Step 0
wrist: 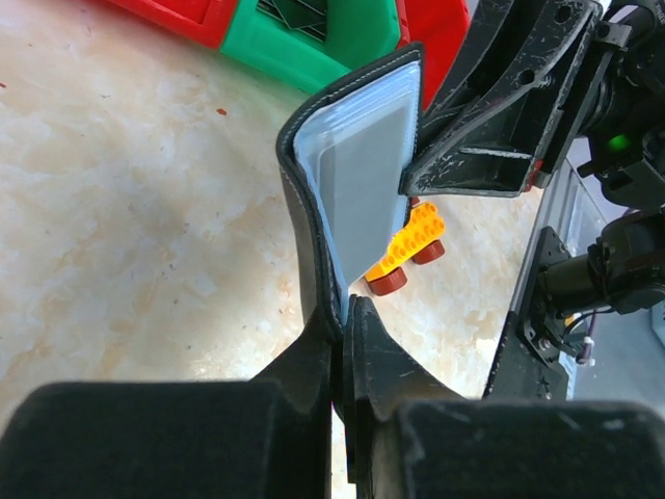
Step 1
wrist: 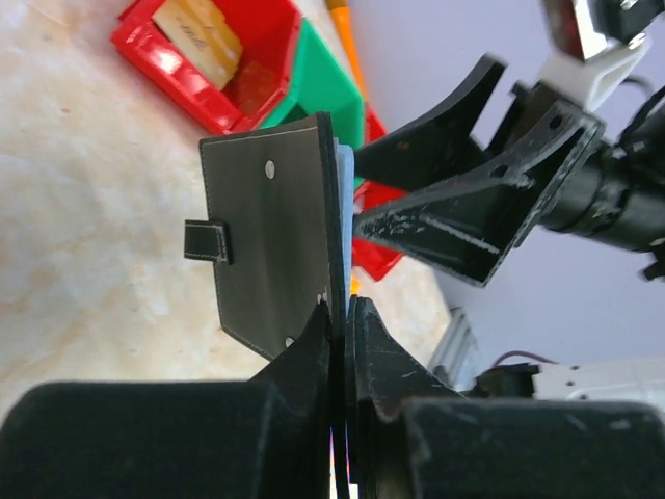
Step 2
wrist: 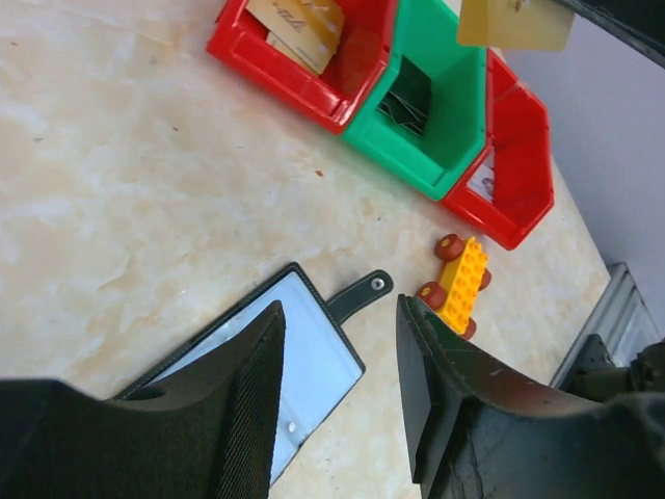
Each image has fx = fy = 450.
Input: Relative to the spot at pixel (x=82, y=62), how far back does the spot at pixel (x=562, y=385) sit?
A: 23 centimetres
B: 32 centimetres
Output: A: 23 centimetres
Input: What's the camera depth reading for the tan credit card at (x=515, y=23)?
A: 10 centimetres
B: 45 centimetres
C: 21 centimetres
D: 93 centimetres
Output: C: 21 centimetres
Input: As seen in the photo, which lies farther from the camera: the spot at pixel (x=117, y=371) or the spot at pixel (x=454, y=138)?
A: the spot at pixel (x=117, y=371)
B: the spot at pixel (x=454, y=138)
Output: B: the spot at pixel (x=454, y=138)
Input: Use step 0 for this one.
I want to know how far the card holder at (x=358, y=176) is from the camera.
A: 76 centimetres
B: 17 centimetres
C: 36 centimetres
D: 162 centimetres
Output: B: 17 centimetres
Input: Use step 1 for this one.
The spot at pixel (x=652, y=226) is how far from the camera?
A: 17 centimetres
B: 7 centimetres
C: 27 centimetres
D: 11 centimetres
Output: C: 27 centimetres
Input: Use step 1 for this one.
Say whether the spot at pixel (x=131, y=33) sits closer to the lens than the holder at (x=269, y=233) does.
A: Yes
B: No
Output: B: No
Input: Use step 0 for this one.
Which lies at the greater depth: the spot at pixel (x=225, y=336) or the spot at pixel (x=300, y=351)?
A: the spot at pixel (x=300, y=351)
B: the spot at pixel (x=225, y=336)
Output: B: the spot at pixel (x=225, y=336)
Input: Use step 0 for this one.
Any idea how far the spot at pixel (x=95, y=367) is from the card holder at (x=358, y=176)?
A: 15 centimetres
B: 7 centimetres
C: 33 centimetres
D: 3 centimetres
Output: A: 15 centimetres
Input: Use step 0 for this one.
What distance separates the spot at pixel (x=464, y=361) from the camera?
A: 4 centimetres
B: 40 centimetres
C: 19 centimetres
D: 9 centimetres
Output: B: 40 centimetres
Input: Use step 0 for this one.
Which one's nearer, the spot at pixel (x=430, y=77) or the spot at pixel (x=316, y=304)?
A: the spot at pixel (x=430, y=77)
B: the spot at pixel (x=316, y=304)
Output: B: the spot at pixel (x=316, y=304)
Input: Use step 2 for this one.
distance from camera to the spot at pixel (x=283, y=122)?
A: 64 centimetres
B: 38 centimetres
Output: B: 38 centimetres
